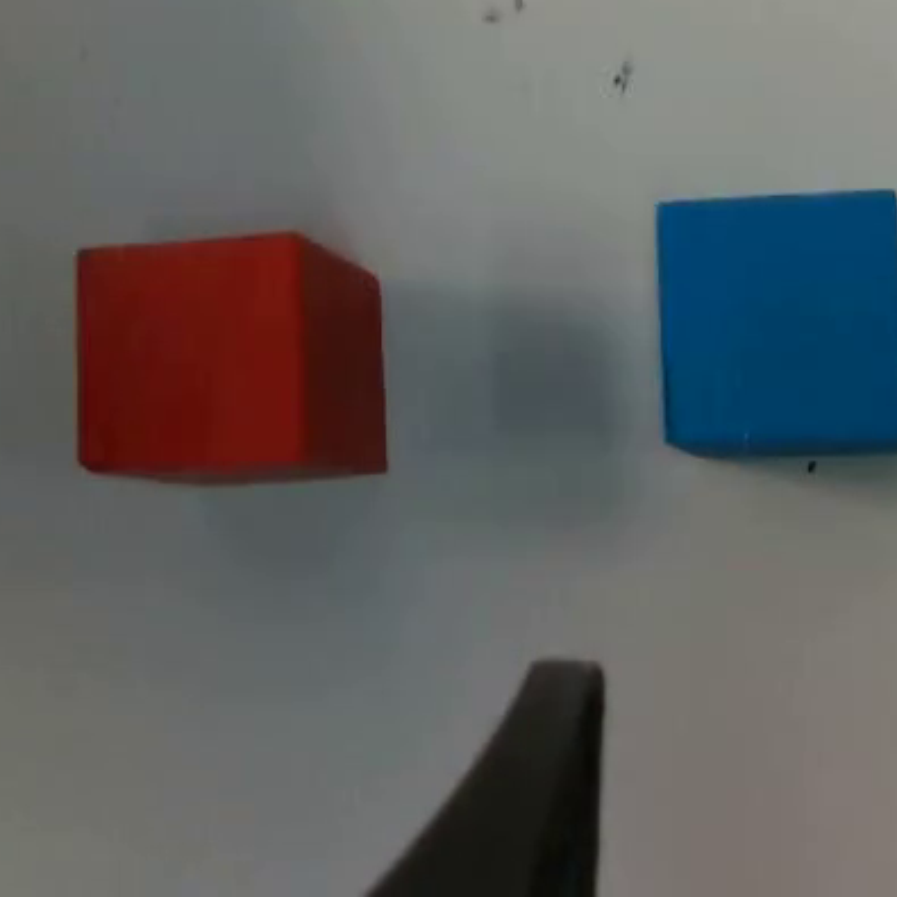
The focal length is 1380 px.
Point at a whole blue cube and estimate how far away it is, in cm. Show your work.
Location: (782, 319)
Opposite edges: (776, 196), (789, 452)
Size in the image = sqrt((789 - 776)^2 + (452 - 196)^2) = 256 px
Real size ≈ 5.2 cm
Distance = focal length * real size / size in the image = 1380 * 5.2 / 256 = 28.0 cm
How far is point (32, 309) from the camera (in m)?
0.36
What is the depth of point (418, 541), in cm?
33.4
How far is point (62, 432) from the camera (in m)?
0.35
